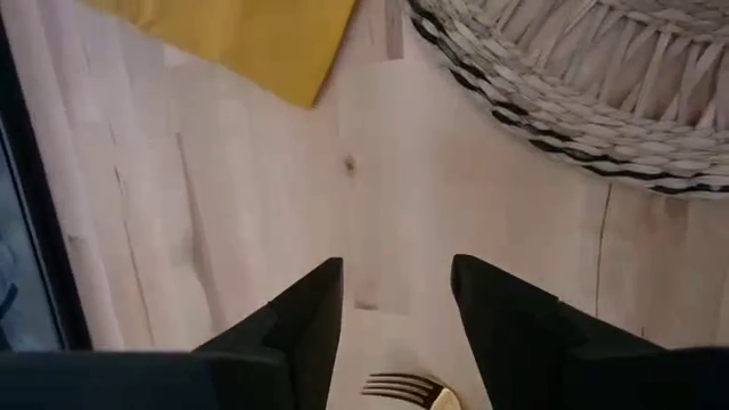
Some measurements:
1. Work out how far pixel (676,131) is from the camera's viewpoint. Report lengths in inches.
Approx. 6.4 inches.
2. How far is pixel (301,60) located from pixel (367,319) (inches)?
Approx. 6.8 inches.
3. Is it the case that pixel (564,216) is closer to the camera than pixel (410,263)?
Yes.
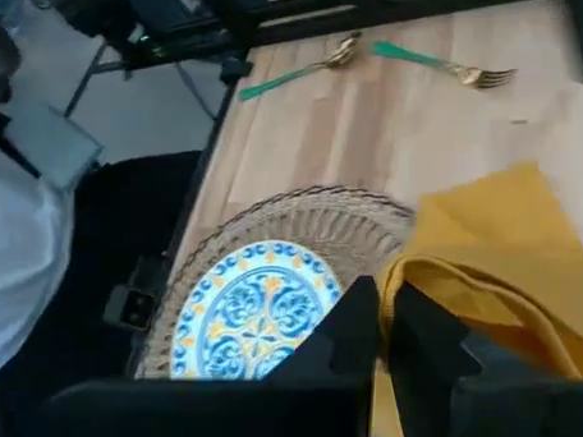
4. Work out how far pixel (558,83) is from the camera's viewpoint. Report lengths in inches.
Approx. 15.7 inches.
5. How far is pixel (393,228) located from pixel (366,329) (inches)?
Approx. 14.1 inches.
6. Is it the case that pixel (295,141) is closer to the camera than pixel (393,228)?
No.
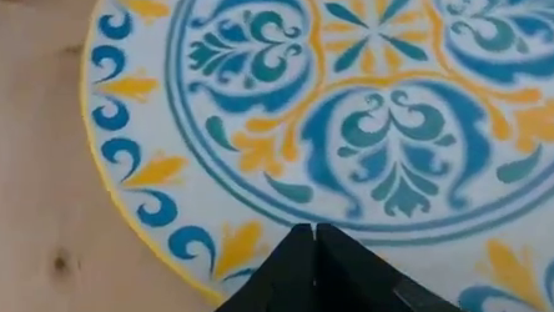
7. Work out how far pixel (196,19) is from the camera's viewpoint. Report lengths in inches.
Approx. 5.6 inches.
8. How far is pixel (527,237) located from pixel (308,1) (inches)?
Approx. 3.9 inches.
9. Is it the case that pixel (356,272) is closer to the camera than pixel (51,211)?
Yes.
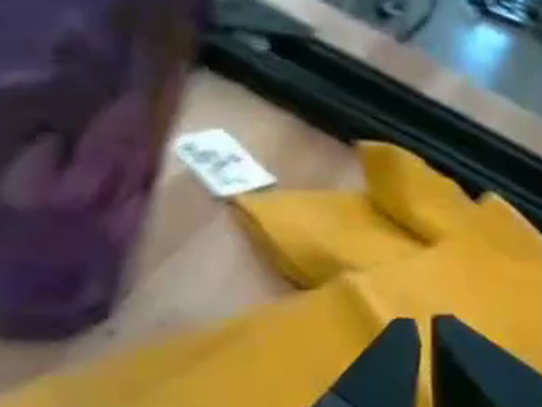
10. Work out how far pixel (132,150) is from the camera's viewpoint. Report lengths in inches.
Approx. 6.8 inches.
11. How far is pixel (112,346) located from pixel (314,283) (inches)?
Approx. 3.2 inches.
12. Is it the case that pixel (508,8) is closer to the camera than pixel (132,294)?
No.
